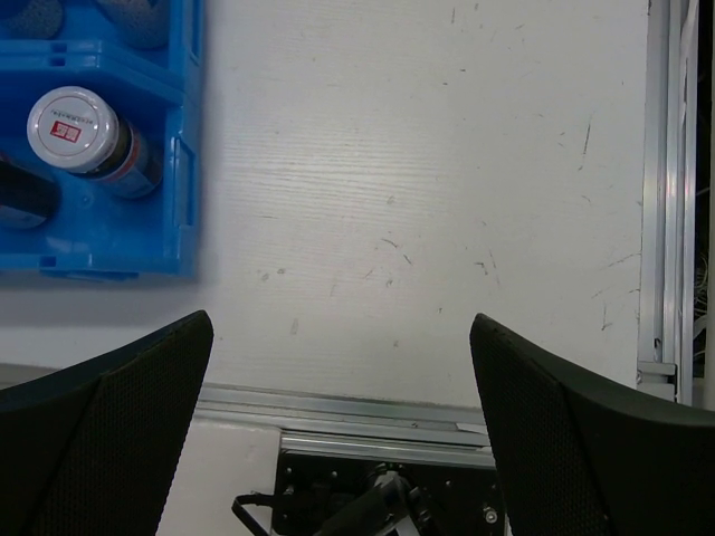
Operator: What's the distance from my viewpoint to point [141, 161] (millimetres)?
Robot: About 360mm from the camera.
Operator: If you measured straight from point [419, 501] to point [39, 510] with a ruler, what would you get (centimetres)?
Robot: Just about 23.7cm.
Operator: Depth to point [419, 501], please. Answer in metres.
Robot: About 0.267m.
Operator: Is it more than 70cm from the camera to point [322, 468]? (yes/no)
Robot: No
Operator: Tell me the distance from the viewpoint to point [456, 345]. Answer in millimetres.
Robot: Point [456, 345] sits about 392mm away.
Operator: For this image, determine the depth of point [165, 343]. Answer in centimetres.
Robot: About 11.6cm from the camera.
